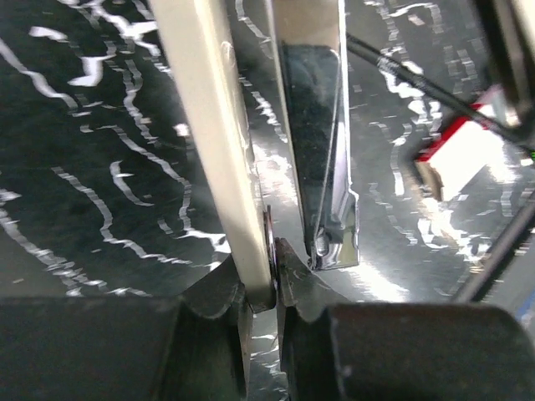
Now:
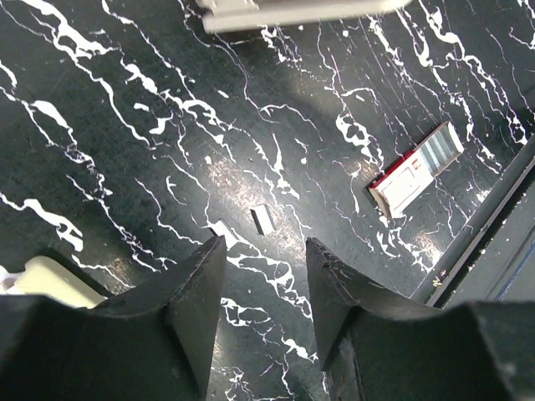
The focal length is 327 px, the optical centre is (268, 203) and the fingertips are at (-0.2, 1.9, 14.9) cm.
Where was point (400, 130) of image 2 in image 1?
[468, 72]
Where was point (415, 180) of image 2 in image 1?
[480, 147]
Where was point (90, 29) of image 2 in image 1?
out of view
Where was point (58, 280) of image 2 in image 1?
out of view
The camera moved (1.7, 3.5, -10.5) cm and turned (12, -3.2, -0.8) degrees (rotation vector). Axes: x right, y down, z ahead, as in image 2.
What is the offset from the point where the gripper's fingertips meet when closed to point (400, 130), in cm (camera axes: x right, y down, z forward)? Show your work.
Same point in image 1: (468, 72)
Lens distortion: small
Without the rotation = (468, 72) rotated by (-12, 3.2, 0.8) degrees = (483, 146)
Disparity in x = 483 - 400 = 83 px
Pixels from centre = 483 - 268 = 215 px
Depth = (focal length × move right - pixels from centre × move ahead) / disparity = (327 × 1.7 - 215 × (-10.5)) / 83 = (555.9 - (-2257.5)) / 83 = 2813.4 / 83 = 33.9 cm
Right of the camera = (x - centre x) × depth / focal length = (400 - 268) × 33.9 / 327 = 13.7 cm
Down from the camera = (y - centre y) × depth / focal length = (130 - 203) × 33.9 / 327 = -7.6 cm
From the fingertips = (right, down, depth) - fingertips = (13.7, -7.6, 33.9) - (-0.2, 1.9, 14.9) = (13.9, -9.5, 19.0) cm
Between the fingers? no
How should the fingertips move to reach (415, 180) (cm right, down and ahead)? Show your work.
Same point in image 1: (480, 147)
Lens distortion: small
Without the rotation = (480, 147) rotated by (-12, 3.2, 0.8) degrees = (504, 218)
Disparity in x = 504 - 415 = 89 px
Pixels from centre = 504 - 268 = 236 px
Depth = (focal length × move right - pixels from centre × move ahead) / disparity = (327 × 1.7 - 236 × (-10.5)) / 89 = (555.9 - (-2478)) / 89 = 3033.9 / 89 = 34.1 cm
Right of the camera = (x - centre x) × depth / focal length = (415 - 268) × 34.1 / 327 = 15.3 cm
Down from the camera = (y - centre y) × depth / focal length = (180 - 203) × 34.1 / 327 = -2.4 cm
From the fingertips = (right, down, depth) - fingertips = (15.3, -2.4, 34.1) - (-0.2, 1.9, 14.9) = (15.5, -4.3, 19.2) cm
Between the fingers? no
